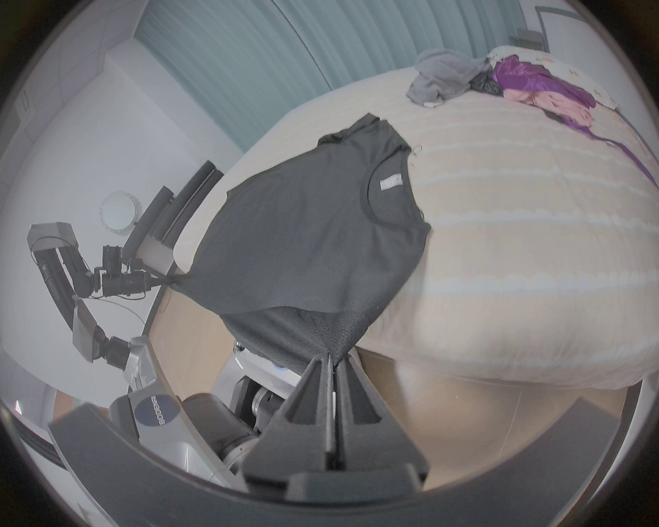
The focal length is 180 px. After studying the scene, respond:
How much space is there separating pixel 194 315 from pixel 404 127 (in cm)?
164.5

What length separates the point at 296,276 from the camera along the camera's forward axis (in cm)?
21.6

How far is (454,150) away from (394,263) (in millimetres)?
227

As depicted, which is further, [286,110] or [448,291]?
[286,110]

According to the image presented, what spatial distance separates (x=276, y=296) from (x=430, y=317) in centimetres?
17.4

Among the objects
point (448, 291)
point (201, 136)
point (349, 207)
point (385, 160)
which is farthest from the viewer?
point (201, 136)

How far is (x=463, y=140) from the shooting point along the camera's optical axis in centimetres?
21.0

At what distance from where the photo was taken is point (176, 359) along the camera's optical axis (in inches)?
41.05

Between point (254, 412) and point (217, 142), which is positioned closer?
point (254, 412)

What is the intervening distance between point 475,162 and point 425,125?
16.2 cm

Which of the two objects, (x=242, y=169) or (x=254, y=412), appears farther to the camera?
(x=242, y=169)

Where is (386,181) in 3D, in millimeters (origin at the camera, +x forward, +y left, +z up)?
(238, -83, 120)

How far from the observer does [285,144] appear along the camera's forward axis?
1.945 feet

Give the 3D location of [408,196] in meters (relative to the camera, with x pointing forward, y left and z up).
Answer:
(0.208, -0.101, 0.086)

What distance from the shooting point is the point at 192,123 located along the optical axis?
151.3 cm

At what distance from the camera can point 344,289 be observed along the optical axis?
0.17m

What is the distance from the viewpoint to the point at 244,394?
400 millimetres

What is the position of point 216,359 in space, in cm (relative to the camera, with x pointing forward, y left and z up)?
(83.9, 65.2, -55.1)

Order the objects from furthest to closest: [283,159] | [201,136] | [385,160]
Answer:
[201,136]
[283,159]
[385,160]

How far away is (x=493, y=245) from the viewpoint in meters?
0.13

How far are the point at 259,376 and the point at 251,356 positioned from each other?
0.188 ft

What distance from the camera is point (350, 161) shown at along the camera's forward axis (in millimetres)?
307

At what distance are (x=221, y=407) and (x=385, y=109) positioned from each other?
2.674ft
